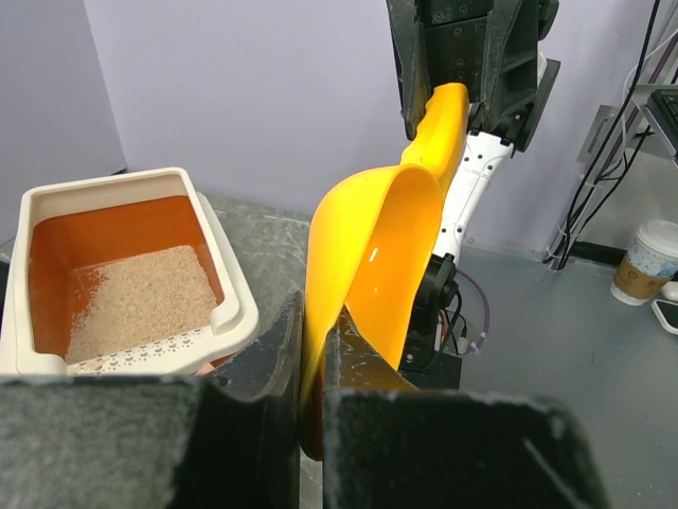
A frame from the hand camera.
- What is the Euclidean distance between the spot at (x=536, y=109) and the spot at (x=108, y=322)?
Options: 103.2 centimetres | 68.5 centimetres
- 68.5 centimetres
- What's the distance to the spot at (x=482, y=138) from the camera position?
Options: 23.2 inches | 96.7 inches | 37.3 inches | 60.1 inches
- 23.2 inches
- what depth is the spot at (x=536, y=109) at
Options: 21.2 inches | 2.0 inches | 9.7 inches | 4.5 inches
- 21.2 inches
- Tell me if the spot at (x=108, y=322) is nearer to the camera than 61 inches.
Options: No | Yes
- Yes
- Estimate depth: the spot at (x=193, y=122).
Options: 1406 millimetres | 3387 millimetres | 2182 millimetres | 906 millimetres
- 906 millimetres
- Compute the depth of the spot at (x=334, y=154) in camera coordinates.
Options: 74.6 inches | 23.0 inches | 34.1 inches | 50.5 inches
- 34.1 inches
